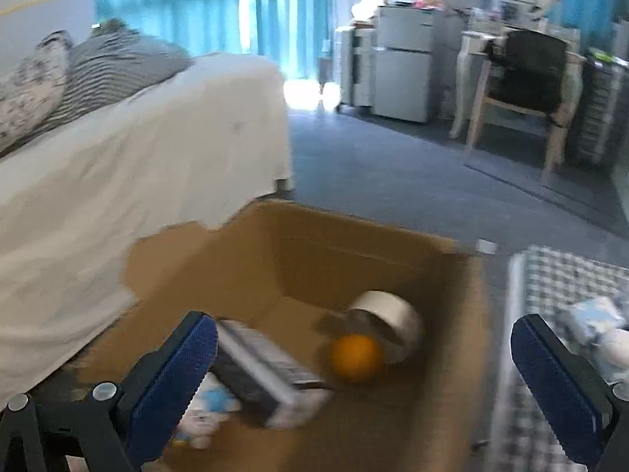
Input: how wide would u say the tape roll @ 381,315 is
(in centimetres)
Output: 4.9 centimetres
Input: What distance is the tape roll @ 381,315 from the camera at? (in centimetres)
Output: 34.0 centimetres
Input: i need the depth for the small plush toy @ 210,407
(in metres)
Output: 0.283 metres
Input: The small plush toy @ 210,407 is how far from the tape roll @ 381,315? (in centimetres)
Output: 19.3 centimetres
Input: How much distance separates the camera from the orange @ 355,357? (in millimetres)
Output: 339 millimetres
